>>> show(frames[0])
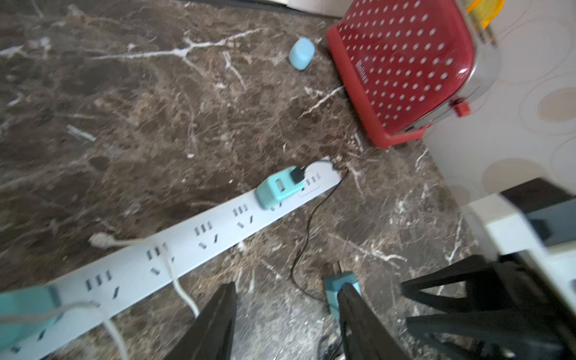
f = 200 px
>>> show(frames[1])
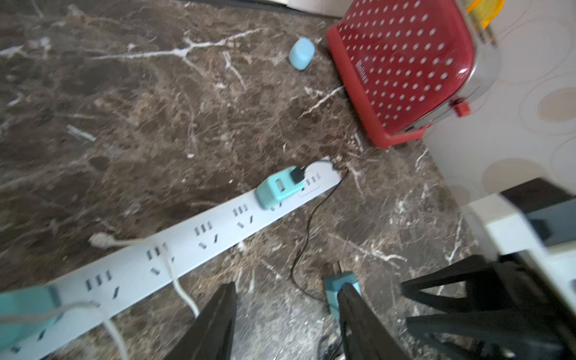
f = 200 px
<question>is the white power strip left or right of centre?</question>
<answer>left</answer>
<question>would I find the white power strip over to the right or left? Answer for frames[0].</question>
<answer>left</answer>
